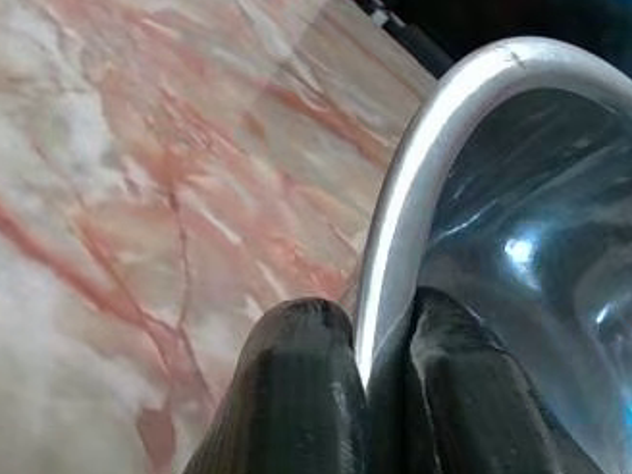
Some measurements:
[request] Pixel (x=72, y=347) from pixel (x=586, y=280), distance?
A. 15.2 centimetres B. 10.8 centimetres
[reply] A. 15.2 centimetres
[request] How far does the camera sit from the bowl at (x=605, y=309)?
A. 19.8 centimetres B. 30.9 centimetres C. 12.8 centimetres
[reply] A. 19.8 centimetres
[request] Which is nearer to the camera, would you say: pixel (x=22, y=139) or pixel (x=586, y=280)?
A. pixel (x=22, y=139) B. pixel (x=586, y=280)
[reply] B. pixel (x=586, y=280)
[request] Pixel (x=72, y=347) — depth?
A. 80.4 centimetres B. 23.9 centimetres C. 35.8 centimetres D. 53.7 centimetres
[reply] B. 23.9 centimetres
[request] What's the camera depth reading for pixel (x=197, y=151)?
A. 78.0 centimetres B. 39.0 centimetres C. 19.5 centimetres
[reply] B. 39.0 centimetres
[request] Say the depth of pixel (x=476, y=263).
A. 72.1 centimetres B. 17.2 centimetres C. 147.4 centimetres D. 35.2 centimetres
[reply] B. 17.2 centimetres
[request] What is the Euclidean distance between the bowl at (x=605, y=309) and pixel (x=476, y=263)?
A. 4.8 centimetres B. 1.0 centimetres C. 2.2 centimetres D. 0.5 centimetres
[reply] A. 4.8 centimetres
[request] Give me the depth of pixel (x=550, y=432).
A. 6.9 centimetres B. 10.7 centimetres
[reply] A. 6.9 centimetres
